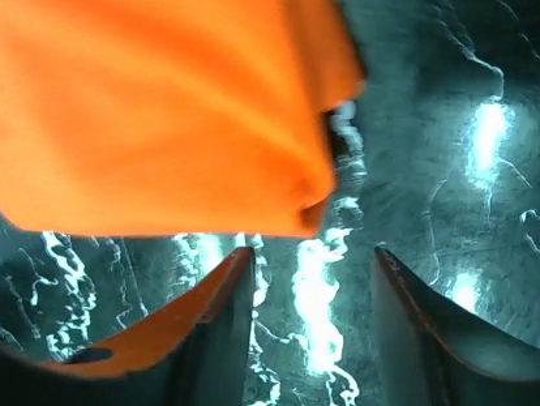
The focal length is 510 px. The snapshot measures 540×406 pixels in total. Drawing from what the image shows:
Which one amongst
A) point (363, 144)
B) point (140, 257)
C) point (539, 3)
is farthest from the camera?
point (140, 257)

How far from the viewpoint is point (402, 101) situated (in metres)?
0.183

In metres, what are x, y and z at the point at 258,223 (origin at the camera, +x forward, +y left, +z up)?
(0.204, 0.004, -0.008)

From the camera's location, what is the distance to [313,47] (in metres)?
0.170

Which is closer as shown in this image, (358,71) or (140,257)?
(358,71)

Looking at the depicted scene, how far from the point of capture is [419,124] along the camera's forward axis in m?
0.185

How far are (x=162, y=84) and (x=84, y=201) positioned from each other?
0.079m

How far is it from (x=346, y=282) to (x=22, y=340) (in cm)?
30.8

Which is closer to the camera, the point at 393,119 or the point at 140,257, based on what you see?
the point at 393,119

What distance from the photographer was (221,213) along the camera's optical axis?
0.207 metres

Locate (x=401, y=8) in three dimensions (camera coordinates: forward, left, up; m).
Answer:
(0.165, -0.043, 0.064)

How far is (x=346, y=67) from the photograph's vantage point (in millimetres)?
178

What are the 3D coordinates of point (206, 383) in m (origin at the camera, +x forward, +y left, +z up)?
(0.083, 0.010, -0.029)

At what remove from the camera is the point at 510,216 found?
19.0cm

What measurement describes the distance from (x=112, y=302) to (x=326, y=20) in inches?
9.71

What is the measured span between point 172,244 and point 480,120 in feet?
0.576

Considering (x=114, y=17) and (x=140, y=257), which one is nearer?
(x=114, y=17)

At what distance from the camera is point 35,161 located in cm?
23.3

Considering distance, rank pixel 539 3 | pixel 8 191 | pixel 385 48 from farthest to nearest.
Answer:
pixel 8 191 → pixel 385 48 → pixel 539 3

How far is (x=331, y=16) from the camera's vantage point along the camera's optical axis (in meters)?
0.170

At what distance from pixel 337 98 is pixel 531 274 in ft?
0.357

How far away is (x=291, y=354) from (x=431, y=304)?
0.698ft

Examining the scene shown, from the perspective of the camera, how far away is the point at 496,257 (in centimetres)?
20.4
